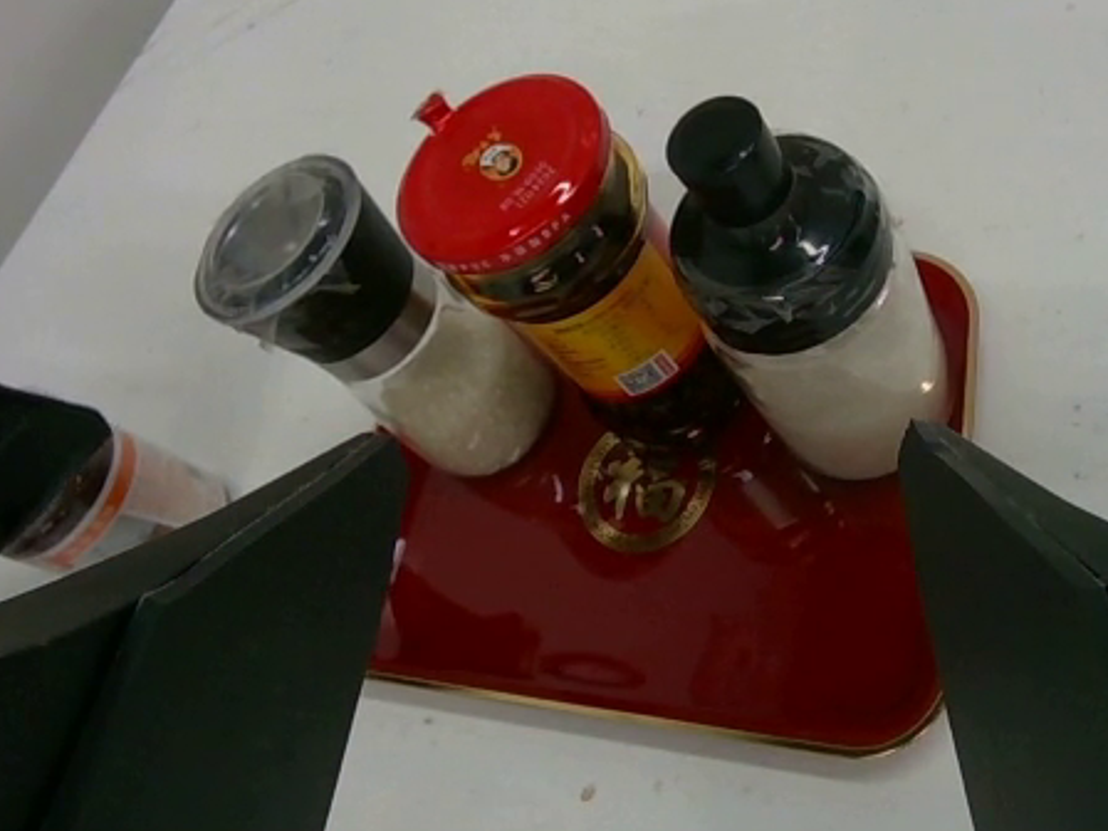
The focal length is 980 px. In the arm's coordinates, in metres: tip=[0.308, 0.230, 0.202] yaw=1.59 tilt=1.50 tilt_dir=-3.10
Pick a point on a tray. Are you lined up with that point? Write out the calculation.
Tray: pixel (745, 599)
Where the gripper would land if lowered straight down: (909, 715)
Offset right in the picture ≈ -0.048 m
Offset up in the picture ≈ 0.042 m
Picture right, in the arm's axes = (cos(yaw), sin(yaw)) = (cos(1.59), sin(1.59)) = (-0.019, 1.000)
Picture up, in the arm's axes = (-sin(yaw), cos(yaw)) = (-1.000, -0.019)
Move = offset right · picture right + offset up · picture up = -0.048 · (-0.019, 1.000) + 0.042 · (-1.000, -0.019) = (-0.041, -0.049) m
Goal = tip + move = (0.308, 0.230) + (-0.041, -0.049) = (0.267, 0.181) m
Distance to move = √((-0.041)² + (-0.049)²) = 0.064 m
Lined up (within 0.02 m)? 0.064 ≥ 0.02, so no
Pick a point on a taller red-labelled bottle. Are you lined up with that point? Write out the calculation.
Taller red-labelled bottle: pixel (520, 201)
Where the gripper would land if lowered straight down: (909, 715)
Offset right in the picture ≈ -0.056 m
Offset up in the picture ≈ 0.106 m
Picture right, in the arm's axes = (cos(yaw), sin(yaw)) = (cos(1.59), sin(1.59)) = (-0.019, 1.000)
Picture up, in the arm's axes = (-sin(yaw), cos(yaw)) = (-1.000, -0.019)
Move = offset right · picture right + offset up · picture up = -0.056 · (-0.019, 1.000) + 0.106 · (-1.000, -0.019) = (-0.105, -0.058) m
Goal = tip + move = (0.308, 0.230) + (-0.105, -0.058) = (0.203, 0.172) m
Distance to move = √((-0.105)² + (-0.058)²) = 0.120 m
Lined up (within 0.02 m)? 0.120 ≥ 0.02, so no
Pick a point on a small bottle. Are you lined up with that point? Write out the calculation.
Small bottle: pixel (795, 270)
Where the gripper would land if lowered straight down: (909, 715)
Offset right in the picture ≈ 0.009 m, ignoring height (the point only appears left of the landing spot because of the viewpoint)
Offset up in the picture ≈ 0.080 m
Picture right, in the arm's axes = (cos(yaw), sin(yaw)) = (cos(1.59), sin(1.59)) = (-0.019, 1.000)
Picture up, in the arm's axes = (-sin(yaw), cos(yaw)) = (-1.000, -0.019)
Move = offset right · picture right + offset up · picture up = 0.009 · (-0.019, 1.000) + 0.080 · (-1.000, -0.019) = (-0.080, 0.007) m
Goal = tip + move = (0.308, 0.230) + (-0.080, 0.007) = (0.228, 0.237) m
Distance to move = √((-0.080)² + 0.007²) = 0.080 m
Lined up (within 0.02 m)? 0.080 ≥ 0.02, so no
